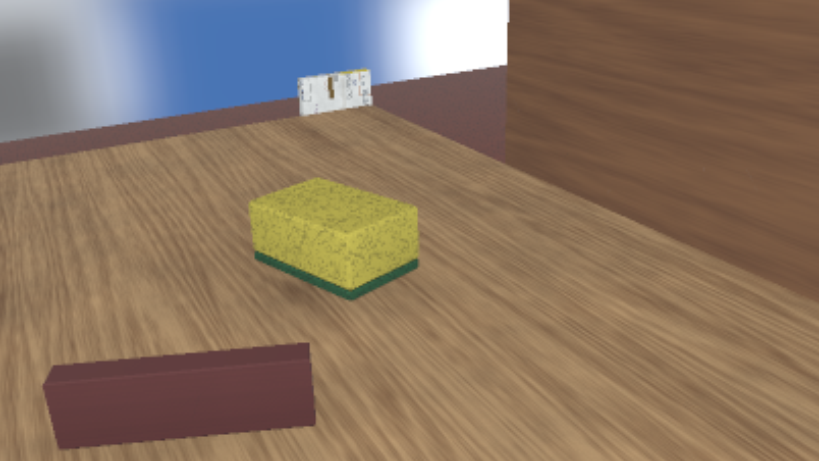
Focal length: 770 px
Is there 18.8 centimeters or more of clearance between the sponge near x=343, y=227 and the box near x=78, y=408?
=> nope
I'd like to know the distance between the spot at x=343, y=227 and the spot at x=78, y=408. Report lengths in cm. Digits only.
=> 17.3
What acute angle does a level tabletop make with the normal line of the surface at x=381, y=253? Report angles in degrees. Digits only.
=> 0
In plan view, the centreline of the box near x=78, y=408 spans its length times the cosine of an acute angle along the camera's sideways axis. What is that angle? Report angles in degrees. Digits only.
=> 9
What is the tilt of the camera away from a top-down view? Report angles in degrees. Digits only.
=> 67
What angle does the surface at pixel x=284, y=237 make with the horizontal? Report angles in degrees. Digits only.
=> 90
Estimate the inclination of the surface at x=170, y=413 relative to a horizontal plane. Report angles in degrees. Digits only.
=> 90
